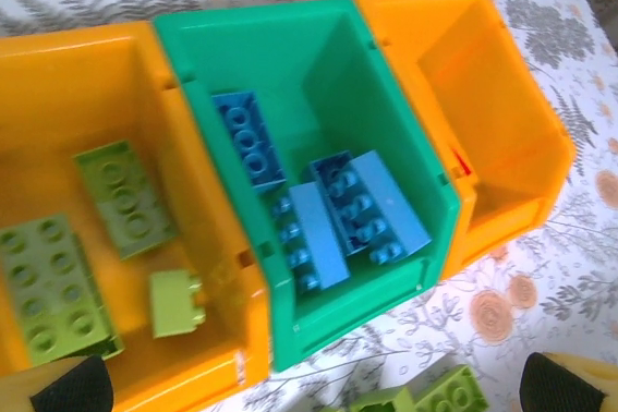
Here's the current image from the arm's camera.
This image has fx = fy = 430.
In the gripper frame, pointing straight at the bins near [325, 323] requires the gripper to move down.
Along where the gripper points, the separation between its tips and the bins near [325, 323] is 4.3 in.
